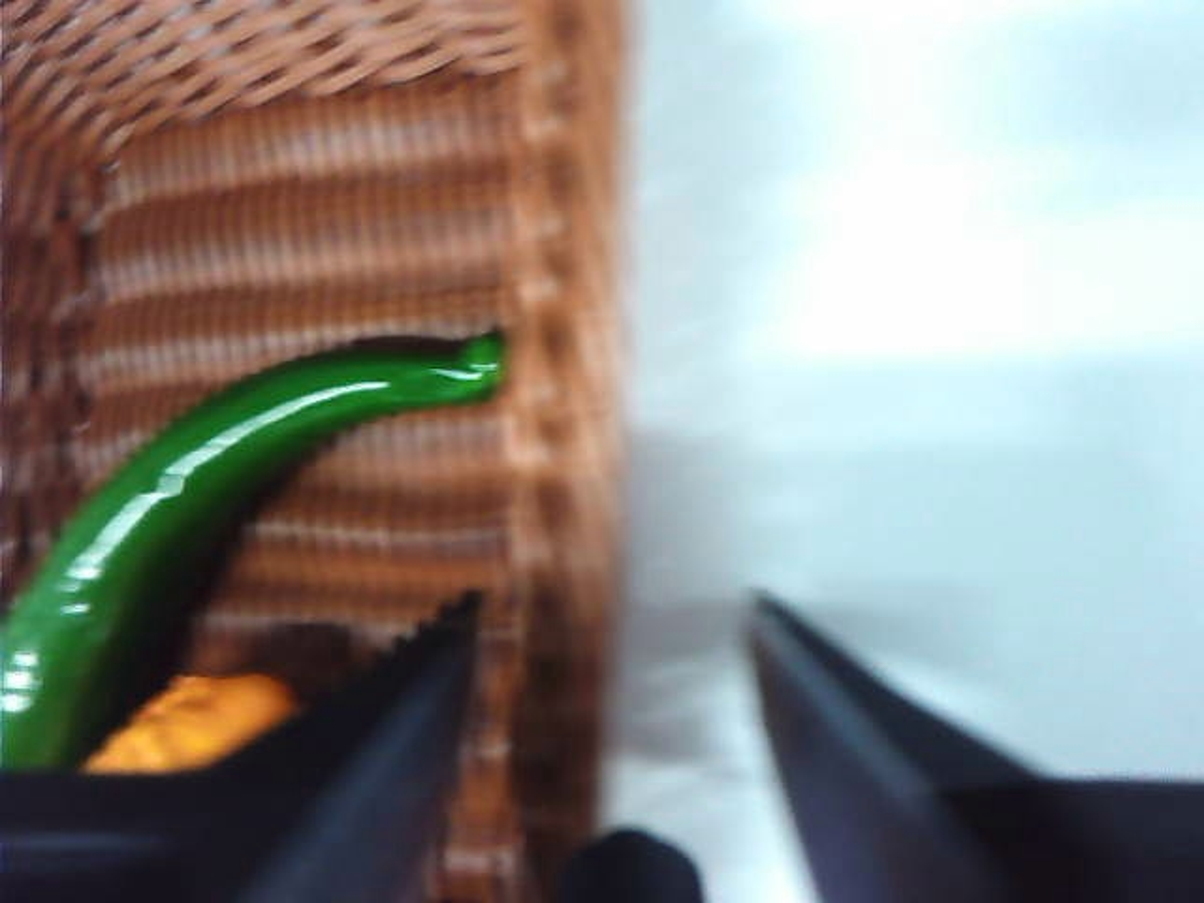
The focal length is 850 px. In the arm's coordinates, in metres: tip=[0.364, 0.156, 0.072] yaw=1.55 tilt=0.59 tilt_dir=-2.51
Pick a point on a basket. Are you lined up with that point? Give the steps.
Basket: at (555, 377)
Spot straight below the gripper: (716, 618)
Gap right in the image ≈ -0.009 m
Gap up in the image ≈ 0.040 m
Image right, in the arm's axes = (cos(yaw), sin(yaw)) = (cos(1.55), sin(1.55)) = (0.021, 1.000)
Image up, in the arm's axes = (-sin(yaw), cos(yaw)) = (-1.000, 0.021)
Move = gap right · image right + gap up · image up = -0.009 · (0.021, 1.000) + 0.040 · (-1.000, 0.021) = (-0.040, -0.008) m
New position = tip + move = (0.364, 0.156) + (-0.040, -0.008) = (0.324, 0.148) m
Length of the move = √((-0.040)² + (-0.008)²) = 0.041 m
Lined up (within 0.02 m)? 0.041 ≥ 0.02, so no
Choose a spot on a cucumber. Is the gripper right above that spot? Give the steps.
Cucumber: at (207, 491)
Spot straight below the gripper: (716, 618)
Gap right in the image ≈ -0.094 m
Gap up in the image ≈ 0.024 m
Image right, in the arm's axes = (cos(yaw), sin(yaw)) = (cos(1.55), sin(1.55)) = (0.021, 1.000)
Image up, in the arm's axes = (-sin(yaw), cos(yaw)) = (-1.000, 0.021)
Move = gap right · image right + gap up · image up = -0.094 · (0.021, 1.000) + 0.024 · (-1.000, 0.021) = (-0.026, -0.093) m
New position = tip + move = (0.364, 0.156) + (-0.026, -0.093) = (0.338, 0.063) m
Length of the move = √((-0.026)² + (-0.093)²) = 0.097 m
Lined up (within 0.02 m)? 0.097 ≥ 0.02, so no
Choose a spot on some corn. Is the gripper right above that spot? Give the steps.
Corn: at (187, 723)
Spot straight below the gripper: (716, 618)
Gap right in the image ≈ -0.089 m
Gap up in the image ≈ -0.020 m
Image right, in the arm's axes = (cos(yaw), sin(yaw)) = (cos(1.55), sin(1.55)) = (0.021, 1.000)
Image up, in the arm's axes = (-sin(yaw), cos(yaw)) = (-1.000, 0.021)
Move = gap right · image right + gap up · image up = -0.089 · (0.021, 1.000) + (-0.020) · (-1.000, 0.021) = (0.018, -0.089) m
New position = tip + move = (0.364, 0.156) + (0.018, -0.089) = (0.382, 0.067) m
Length of the move = √(0.018² + (-0.089)²) = 0.091 m
Lined up (within 0.02 m)? 0.091 ≥ 0.02, so no
